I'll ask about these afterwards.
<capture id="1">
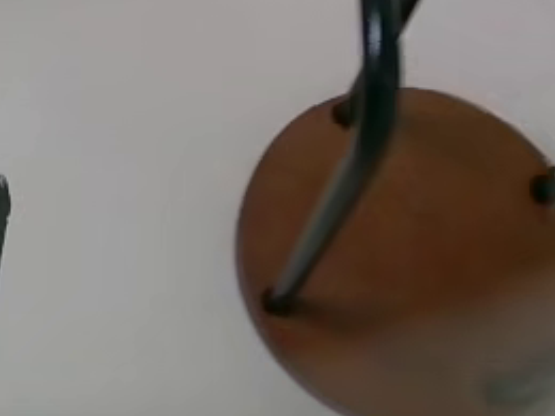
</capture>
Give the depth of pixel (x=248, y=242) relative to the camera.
24.9 cm.
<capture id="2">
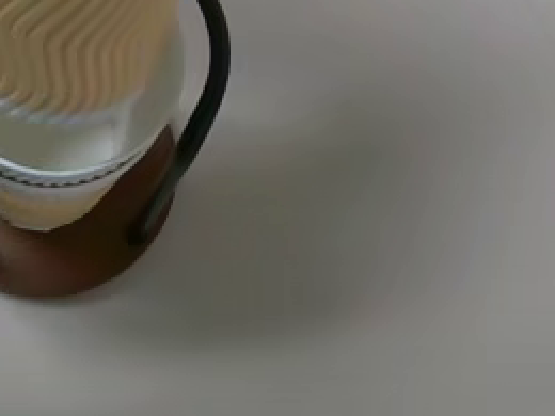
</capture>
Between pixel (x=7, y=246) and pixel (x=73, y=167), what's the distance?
10.1 cm.
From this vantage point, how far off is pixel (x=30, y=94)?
20.2 cm.
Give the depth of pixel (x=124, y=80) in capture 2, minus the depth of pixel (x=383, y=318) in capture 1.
-3.7 cm.
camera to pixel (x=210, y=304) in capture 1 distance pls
24.4 cm.
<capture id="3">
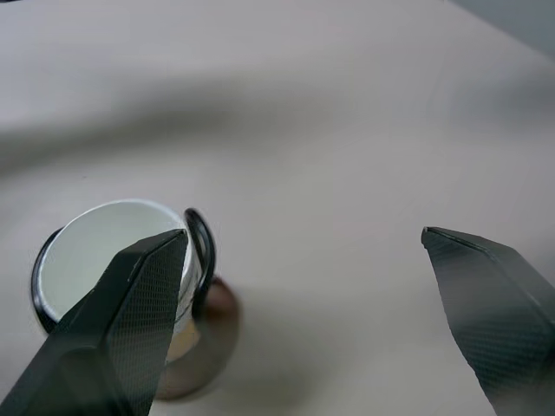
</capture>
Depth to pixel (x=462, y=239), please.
8.4 cm.
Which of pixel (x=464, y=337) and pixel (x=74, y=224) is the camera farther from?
Pixel (x=74, y=224).
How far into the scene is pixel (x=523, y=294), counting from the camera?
6.4 cm.
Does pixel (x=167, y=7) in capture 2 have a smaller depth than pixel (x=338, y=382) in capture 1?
Yep.
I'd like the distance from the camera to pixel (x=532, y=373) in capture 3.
6.2 cm.
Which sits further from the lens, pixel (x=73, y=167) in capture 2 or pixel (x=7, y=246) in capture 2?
Pixel (x=7, y=246) in capture 2.
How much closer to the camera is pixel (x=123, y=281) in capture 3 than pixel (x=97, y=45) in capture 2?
12.1 cm.
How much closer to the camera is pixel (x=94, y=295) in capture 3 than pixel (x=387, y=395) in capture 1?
17.6 cm.
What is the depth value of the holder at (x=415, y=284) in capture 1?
25.2 cm.
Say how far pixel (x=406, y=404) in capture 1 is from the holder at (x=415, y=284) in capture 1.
3.4 cm.
